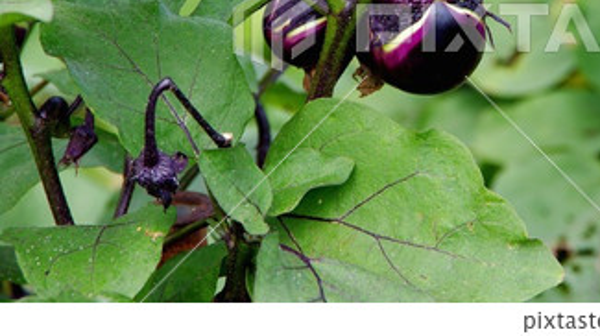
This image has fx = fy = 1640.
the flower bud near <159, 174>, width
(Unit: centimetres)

About 2.0 centimetres.

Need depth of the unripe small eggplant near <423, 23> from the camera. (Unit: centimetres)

About 69.5 centimetres.

